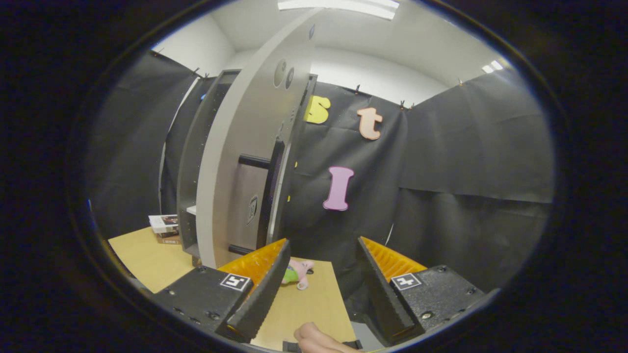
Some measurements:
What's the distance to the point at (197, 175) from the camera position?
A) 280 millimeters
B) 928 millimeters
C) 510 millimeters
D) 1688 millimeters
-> C
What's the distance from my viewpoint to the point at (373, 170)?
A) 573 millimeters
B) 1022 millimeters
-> B
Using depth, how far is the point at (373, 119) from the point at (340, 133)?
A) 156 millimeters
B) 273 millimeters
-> B
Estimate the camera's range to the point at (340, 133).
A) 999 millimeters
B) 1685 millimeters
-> A
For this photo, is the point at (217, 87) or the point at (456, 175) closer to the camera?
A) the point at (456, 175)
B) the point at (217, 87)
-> B
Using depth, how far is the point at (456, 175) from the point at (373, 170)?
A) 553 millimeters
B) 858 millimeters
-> A
